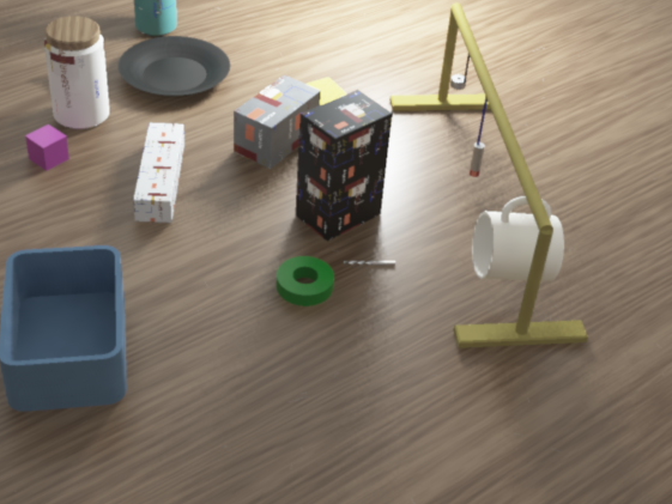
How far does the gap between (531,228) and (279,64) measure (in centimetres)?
63.3

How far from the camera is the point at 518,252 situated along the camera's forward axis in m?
1.275

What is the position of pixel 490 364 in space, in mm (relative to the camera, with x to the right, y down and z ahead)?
(183, 133, 1284)

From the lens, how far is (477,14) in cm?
191.8

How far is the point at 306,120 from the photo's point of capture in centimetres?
135.4

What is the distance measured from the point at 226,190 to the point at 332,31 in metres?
0.472

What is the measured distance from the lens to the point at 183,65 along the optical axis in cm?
172.6

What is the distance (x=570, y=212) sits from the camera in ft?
4.959

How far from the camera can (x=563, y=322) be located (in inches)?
52.29

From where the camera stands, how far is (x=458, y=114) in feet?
5.504

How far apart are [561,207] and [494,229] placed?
0.917 feet

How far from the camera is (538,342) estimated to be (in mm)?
1310

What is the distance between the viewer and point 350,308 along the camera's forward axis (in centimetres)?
134.1

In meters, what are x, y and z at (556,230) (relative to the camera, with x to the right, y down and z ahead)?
(0.262, -0.026, 1.290)

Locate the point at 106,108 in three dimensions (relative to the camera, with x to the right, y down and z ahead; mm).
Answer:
(-337, -211, 1590)
